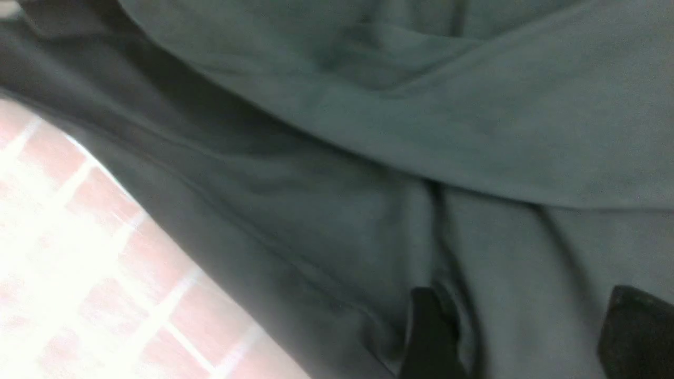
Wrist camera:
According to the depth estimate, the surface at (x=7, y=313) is 292 millimeters from the camera.
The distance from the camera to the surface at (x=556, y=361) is 237 millimeters.
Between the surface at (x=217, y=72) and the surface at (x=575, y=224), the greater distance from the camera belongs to the surface at (x=217, y=72).
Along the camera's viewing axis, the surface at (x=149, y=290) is 280 millimeters out.
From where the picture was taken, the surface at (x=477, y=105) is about 261 millimeters away.
